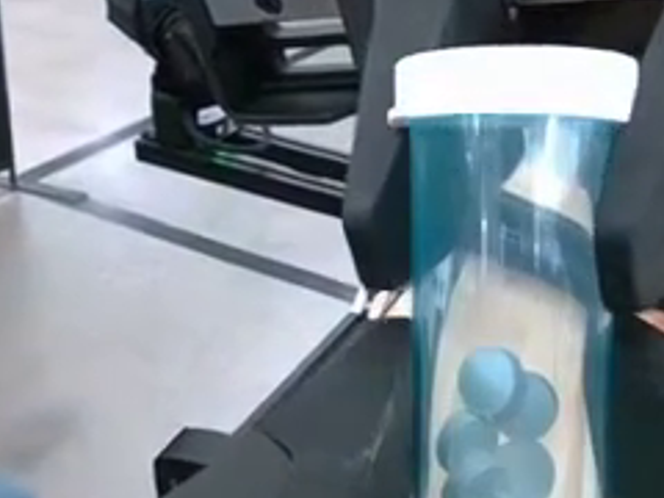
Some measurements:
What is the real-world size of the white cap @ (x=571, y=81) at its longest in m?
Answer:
0.025
